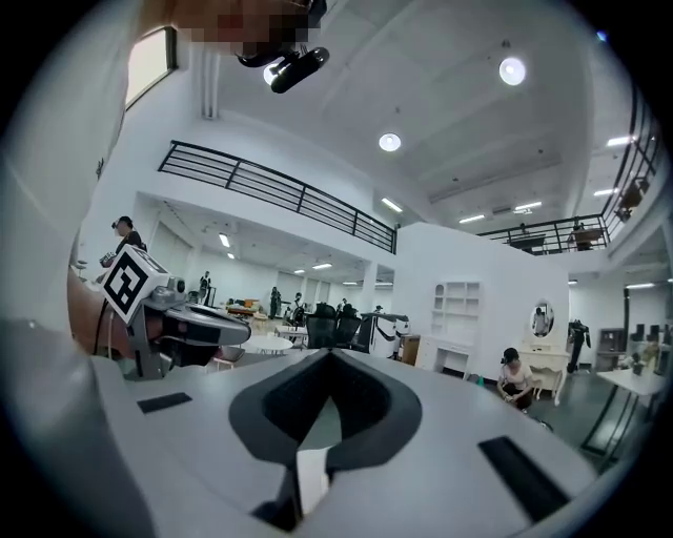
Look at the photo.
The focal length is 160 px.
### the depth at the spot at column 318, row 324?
1.86 m

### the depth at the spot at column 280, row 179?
3.02 m

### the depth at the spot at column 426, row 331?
3.06 m

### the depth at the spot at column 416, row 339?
3.04 m

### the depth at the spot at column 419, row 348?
2.72 m

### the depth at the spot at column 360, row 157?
4.00 m

